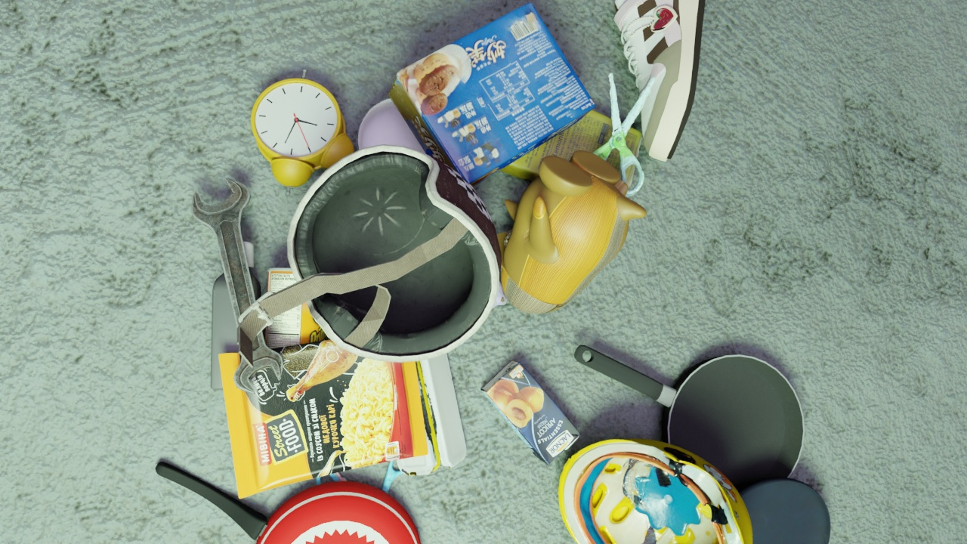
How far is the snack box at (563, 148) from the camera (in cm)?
94.4
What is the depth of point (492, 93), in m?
0.822
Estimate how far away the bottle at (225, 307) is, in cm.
83.4
